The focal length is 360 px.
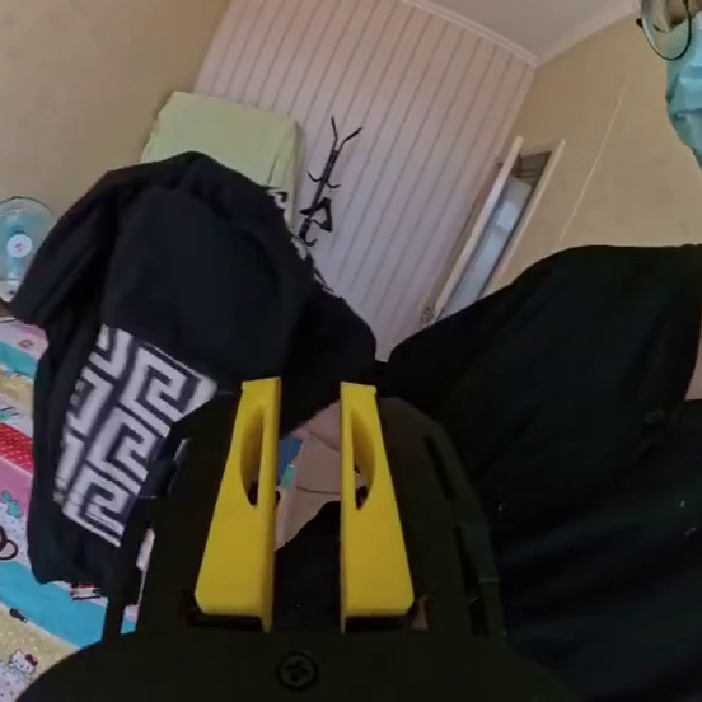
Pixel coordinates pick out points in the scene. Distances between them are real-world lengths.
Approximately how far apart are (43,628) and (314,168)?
2.562 metres

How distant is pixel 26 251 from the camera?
42.02 inches

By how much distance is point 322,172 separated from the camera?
2229mm

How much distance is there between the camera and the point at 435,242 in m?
2.397

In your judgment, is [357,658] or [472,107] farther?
[472,107]

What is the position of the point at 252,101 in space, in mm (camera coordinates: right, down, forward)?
(-605, -1680, 2025)

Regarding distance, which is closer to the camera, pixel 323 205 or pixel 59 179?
pixel 59 179

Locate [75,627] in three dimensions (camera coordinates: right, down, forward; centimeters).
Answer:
(-55.3, 55.0, 44.2)

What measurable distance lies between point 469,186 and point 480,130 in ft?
1.309

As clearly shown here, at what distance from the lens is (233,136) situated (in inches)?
77.80

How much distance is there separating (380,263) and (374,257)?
0.203 feet

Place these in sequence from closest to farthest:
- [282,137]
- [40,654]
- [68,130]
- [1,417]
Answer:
1. [40,654]
2. [1,417]
3. [68,130]
4. [282,137]

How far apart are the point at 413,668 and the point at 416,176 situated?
2.539 m

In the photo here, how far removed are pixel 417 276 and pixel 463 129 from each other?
1.068 m

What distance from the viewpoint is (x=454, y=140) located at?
2.137 m

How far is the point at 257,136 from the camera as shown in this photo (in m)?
1.992

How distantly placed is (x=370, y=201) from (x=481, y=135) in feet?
2.919

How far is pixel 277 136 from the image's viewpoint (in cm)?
200.6

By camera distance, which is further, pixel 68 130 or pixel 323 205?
pixel 323 205

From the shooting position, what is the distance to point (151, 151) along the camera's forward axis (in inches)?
76.98

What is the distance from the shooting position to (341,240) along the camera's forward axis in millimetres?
2405

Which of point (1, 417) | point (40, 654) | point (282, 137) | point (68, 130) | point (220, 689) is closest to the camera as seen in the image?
point (220, 689)

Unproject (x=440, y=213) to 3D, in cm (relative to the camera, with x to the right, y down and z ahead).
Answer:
(61.2, -93.4, 232.1)
